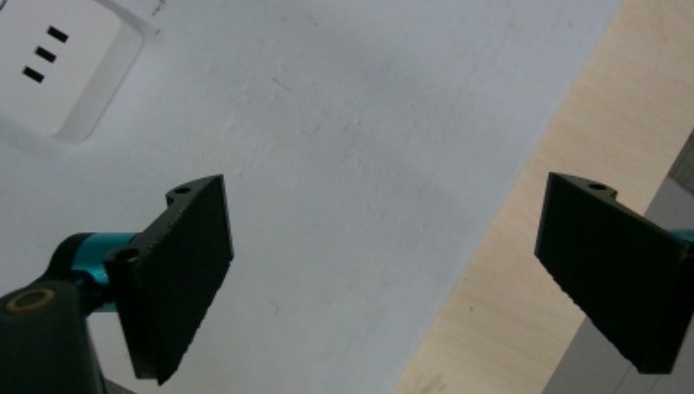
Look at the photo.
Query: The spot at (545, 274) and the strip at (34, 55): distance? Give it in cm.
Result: 38 centimeters
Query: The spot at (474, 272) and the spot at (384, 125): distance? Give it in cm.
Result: 13 centimeters
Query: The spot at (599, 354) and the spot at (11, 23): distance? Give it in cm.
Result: 112 centimeters
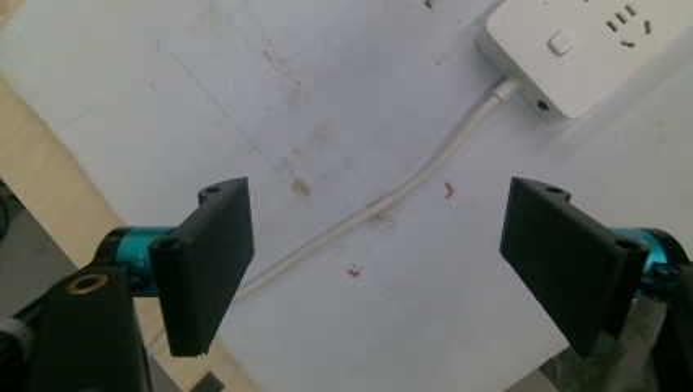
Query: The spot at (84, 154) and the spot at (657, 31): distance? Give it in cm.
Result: 44 centimeters
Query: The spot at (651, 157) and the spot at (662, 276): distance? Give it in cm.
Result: 24 centimeters
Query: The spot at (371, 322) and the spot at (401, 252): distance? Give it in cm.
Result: 6 centimeters
